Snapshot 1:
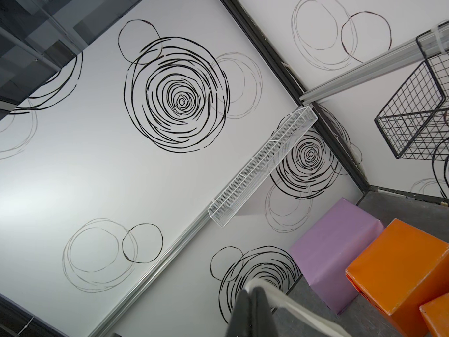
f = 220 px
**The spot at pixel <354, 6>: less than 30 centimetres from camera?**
no

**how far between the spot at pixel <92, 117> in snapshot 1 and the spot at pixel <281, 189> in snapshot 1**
62.8 centimetres or so.

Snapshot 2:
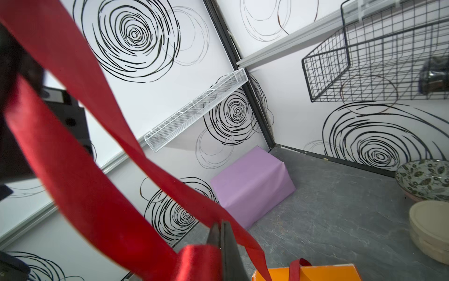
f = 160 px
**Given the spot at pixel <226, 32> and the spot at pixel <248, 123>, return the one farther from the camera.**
It would be the spot at pixel <248, 123>.

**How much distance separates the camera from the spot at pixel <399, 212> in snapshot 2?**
I'd estimate 36.6 centimetres.

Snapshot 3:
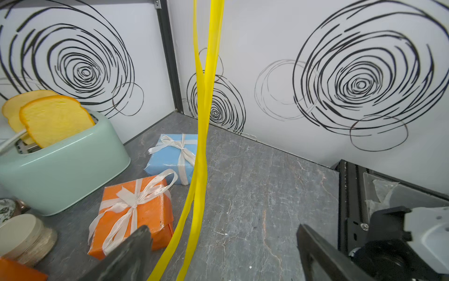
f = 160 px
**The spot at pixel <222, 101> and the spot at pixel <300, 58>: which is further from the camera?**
the spot at pixel <222, 101>

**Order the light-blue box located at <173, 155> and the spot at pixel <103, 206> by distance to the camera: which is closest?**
The spot at pixel <103, 206>.

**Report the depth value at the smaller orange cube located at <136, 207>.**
About 32.6 centimetres from the camera.

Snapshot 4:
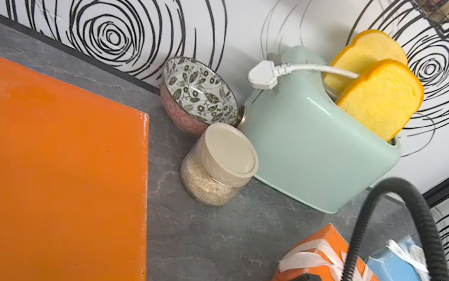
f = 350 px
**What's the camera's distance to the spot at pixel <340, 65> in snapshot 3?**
40.6 centimetres from the camera.

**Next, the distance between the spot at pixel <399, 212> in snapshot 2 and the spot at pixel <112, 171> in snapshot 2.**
Around 82.9 centimetres, point to point.

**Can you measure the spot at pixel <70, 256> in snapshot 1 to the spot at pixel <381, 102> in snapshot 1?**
Straight line: 95.8 centimetres.

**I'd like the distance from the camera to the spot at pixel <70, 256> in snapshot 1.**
Approximately 68.5 centimetres.

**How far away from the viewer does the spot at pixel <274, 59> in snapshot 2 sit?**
About 57.9 centimetres.

